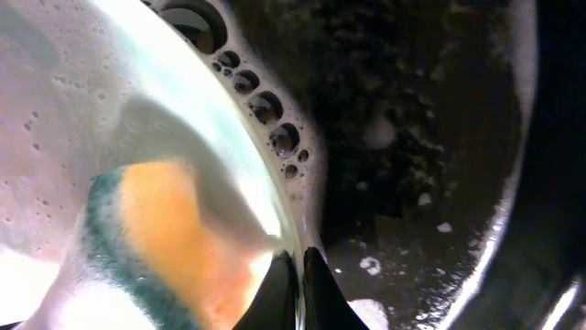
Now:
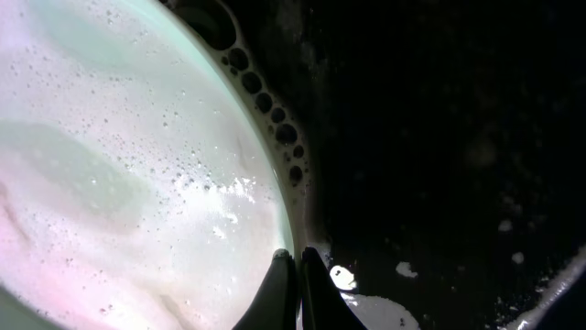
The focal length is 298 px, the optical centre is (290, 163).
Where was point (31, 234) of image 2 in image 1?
out of view
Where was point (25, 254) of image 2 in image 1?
out of view
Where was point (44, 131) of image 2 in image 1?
out of view
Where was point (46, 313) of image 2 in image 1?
out of view
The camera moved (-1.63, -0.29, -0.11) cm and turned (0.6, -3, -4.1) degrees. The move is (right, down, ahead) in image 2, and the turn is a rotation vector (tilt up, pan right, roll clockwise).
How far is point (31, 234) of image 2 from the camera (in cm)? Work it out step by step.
Same point in image 1: out of view, so can't triangulate
Depth: about 13.1 cm
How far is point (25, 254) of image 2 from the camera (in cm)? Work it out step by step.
Same point in image 1: out of view, so can't triangulate
Depth: about 13.5 cm
